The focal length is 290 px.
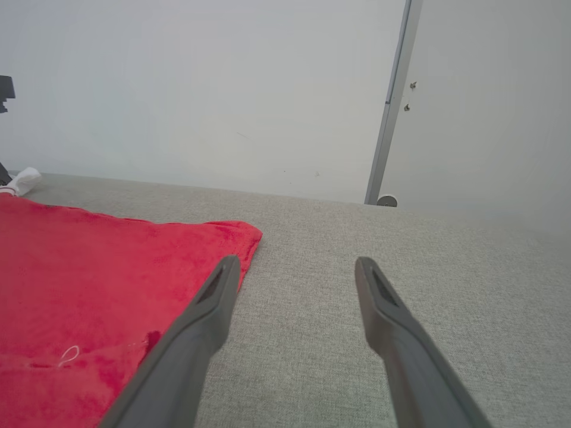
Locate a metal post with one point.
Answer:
(389,119)

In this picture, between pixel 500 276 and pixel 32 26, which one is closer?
pixel 500 276

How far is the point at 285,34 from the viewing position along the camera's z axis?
44.0cm

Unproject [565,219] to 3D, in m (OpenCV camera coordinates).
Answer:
(0.617, 0.011, 0.611)

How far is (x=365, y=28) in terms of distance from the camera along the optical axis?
421 mm

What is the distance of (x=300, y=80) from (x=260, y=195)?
23.1cm

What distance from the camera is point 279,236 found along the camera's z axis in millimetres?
285

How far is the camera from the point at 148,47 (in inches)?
18.89

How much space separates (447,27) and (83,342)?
61.2 centimetres

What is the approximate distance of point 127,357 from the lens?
165 mm

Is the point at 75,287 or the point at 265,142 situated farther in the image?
the point at 265,142

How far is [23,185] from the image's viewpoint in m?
0.359

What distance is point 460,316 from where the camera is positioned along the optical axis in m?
0.209

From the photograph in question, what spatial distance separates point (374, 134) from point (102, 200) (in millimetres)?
420

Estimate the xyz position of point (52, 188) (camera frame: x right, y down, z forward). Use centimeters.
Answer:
(-29.8, -3.3, 37.5)

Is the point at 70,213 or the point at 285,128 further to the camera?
the point at 285,128

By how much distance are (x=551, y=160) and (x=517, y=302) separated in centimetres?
50.8

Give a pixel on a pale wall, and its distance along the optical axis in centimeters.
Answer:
[181,90], 51.2 centimeters

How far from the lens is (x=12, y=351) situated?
0.556 ft
